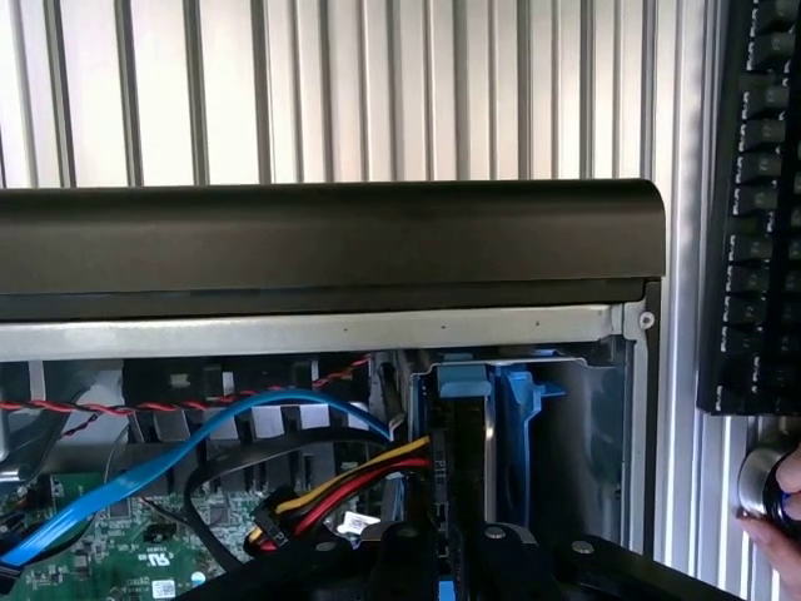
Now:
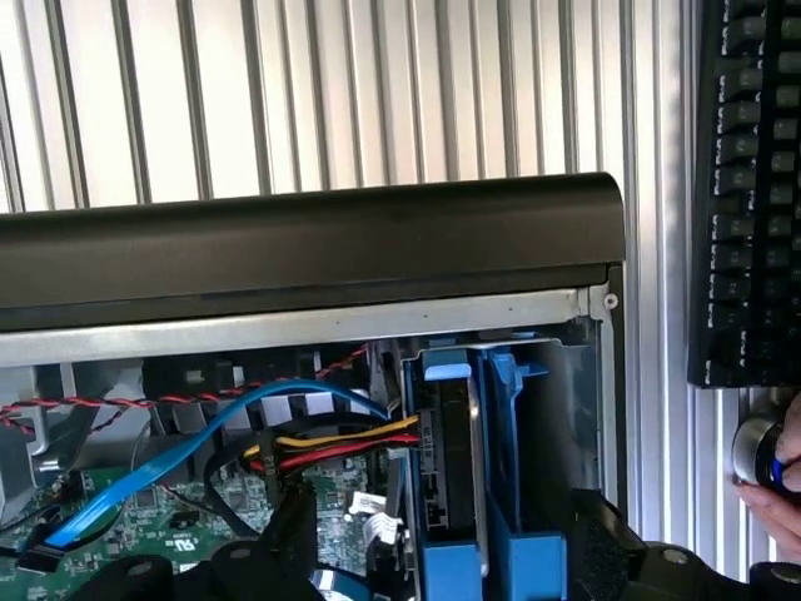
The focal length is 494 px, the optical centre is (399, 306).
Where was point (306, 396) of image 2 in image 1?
[300, 407]
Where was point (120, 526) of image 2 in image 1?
[90, 537]
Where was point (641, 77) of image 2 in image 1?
[661, 89]
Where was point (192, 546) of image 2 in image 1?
[166, 561]
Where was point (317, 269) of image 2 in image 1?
[326, 269]
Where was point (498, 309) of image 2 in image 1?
[524, 324]
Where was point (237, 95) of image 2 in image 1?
[241, 85]
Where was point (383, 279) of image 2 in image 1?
[399, 284]
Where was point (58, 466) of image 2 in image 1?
[18, 477]
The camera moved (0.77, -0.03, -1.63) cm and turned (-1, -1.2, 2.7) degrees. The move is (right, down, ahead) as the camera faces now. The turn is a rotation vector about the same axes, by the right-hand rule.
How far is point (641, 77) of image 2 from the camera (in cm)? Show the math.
In image 1: (661, 89)
Lens distortion: small
Without the rotation = (661, 89) rotated by (1, 1.2, -2.7) degrees = (666, 63)
Shift in x = 666 - 641 = 25 px
Pixels from centre = 666 - 399 = 267 px
Depth = (focal length * move right - pixels from centre * move ahead) / shift = (494 * 0.77 - 267 * (-1.63)) / 25 = (380.38 - (-435.21)) / 25 = 815.59 / 25 = 32.6 cm
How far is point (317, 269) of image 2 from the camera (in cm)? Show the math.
In image 1: (326, 269)
Lens distortion: small
Without the rotation = (326, 269) rotated by (1, 1.2, -2.7) degrees = (335, 264)
Shift in x = 335 - 317 = 18 px
Pixels from centre = 335 - 399 = -64 px
Depth = (focal length * move right - pixels from centre * move ahead) / shift = (494 * 0.77 - (-64) * (-1.63)) / 18 = (380.38 - 104.32) / 18 = 276.06 / 18 = 15.3 cm
